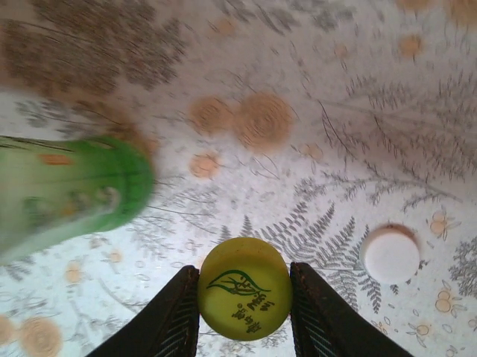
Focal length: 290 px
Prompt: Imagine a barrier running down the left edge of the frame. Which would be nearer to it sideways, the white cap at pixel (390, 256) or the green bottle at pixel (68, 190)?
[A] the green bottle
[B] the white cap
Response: A

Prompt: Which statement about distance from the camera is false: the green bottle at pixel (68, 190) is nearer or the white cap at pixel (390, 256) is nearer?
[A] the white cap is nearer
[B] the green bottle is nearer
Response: A

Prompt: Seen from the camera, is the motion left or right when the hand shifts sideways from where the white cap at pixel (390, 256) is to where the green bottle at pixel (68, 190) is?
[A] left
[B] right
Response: A

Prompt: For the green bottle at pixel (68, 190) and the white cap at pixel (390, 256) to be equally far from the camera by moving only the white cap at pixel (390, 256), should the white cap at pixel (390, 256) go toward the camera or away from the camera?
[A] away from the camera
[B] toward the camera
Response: B

